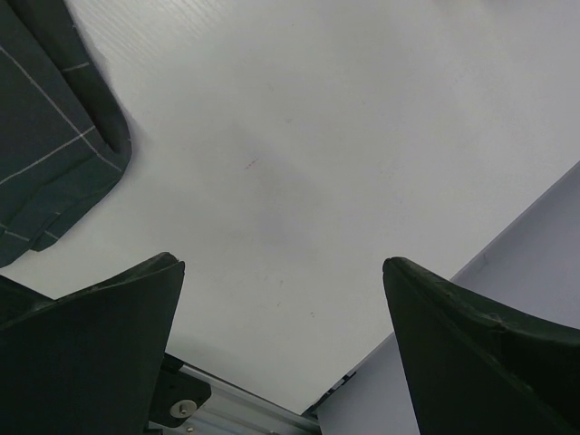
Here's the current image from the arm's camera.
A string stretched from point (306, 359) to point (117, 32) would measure four hundred five millimetres.
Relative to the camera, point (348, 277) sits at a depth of four hundred sixteen millimetres.
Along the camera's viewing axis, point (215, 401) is four hundred forty-three millimetres out.
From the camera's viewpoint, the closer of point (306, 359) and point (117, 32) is point (117, 32).
